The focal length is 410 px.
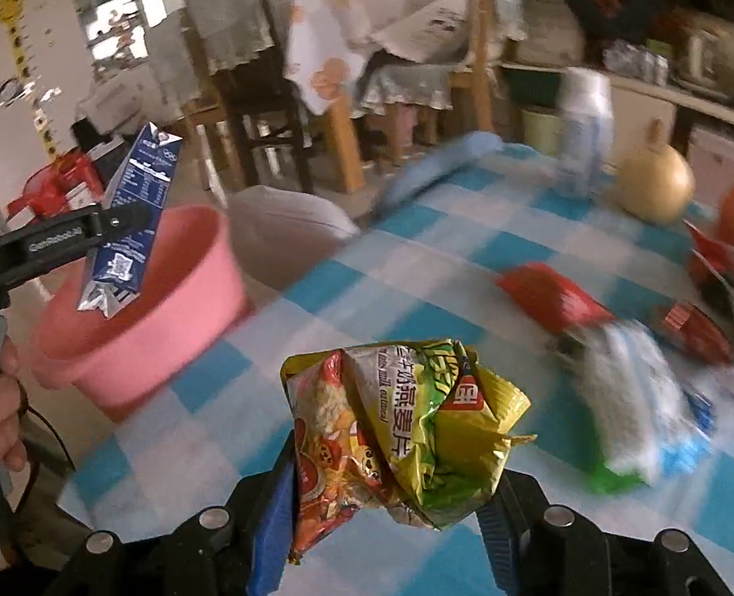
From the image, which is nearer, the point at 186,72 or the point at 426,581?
the point at 426,581

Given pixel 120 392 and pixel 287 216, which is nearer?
pixel 120 392

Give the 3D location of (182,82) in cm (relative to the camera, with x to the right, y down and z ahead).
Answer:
(-75.7, -89.5, 136.4)

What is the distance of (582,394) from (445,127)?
1.850m

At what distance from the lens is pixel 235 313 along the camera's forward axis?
0.325 m

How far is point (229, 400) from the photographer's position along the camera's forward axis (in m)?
0.245

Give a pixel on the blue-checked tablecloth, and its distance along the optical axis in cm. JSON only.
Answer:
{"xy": [455, 594], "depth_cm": 13.6}

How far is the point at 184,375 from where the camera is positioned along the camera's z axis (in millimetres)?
269

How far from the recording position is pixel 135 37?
9.162ft

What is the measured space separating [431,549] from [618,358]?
135 millimetres

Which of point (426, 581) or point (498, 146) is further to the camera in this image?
point (498, 146)

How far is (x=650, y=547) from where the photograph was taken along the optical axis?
5.5 centimetres

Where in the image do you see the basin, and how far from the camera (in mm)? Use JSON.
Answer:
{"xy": [173, 312], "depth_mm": 258}

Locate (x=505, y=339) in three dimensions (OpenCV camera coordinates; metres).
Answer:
(0.087, 0.025, 0.244)

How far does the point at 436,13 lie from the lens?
1.002m

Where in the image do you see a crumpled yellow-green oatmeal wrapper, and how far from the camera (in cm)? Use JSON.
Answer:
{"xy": [410, 430], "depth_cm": 8.8}

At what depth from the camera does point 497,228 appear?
34.2 centimetres

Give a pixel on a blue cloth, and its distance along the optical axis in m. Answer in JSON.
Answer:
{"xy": [436, 167], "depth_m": 0.444}

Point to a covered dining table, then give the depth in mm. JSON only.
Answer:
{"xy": [322, 41], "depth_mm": 1102}

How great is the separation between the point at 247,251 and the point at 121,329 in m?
0.183

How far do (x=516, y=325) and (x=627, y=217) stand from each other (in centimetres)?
20.3

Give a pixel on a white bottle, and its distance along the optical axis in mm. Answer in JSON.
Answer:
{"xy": [583, 128], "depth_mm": 315}

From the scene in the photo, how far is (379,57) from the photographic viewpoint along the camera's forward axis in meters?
1.298
